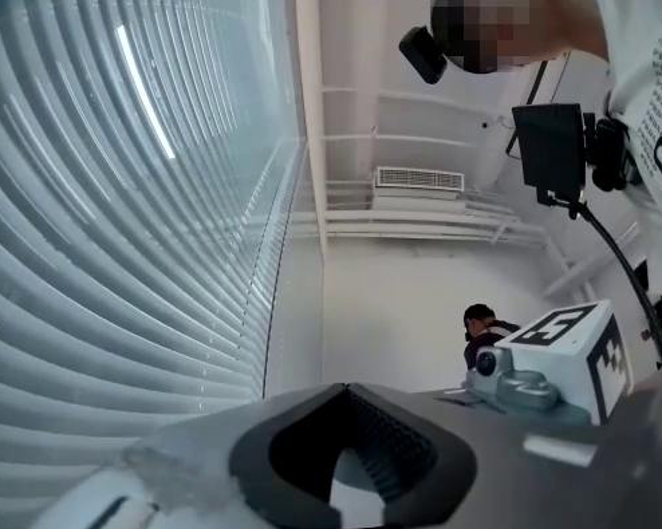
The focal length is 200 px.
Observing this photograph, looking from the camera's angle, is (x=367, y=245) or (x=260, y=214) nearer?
(x=260, y=214)

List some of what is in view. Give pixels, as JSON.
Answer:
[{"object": "blinds", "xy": [83, 240]}]

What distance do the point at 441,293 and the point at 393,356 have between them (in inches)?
32.68

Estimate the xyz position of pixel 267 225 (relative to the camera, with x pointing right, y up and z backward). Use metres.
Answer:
(-0.156, 0.096, -0.484)

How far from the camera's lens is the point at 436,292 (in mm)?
1882

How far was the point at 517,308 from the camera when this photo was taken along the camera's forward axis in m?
1.741

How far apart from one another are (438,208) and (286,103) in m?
1.619

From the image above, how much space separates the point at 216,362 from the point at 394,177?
169.5 cm

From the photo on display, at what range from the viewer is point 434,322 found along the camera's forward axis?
5.638 feet

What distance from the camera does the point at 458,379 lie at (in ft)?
4.674

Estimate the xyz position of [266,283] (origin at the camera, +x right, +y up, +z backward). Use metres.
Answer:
(-0.152, -0.043, -0.461)

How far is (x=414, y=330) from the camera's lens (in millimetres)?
1683

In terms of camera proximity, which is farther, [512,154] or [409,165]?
[409,165]

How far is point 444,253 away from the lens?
2.144 metres

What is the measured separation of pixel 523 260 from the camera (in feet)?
6.868

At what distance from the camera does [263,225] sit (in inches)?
18.16

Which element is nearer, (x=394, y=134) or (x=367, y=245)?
(x=394, y=134)

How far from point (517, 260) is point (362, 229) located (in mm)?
2227
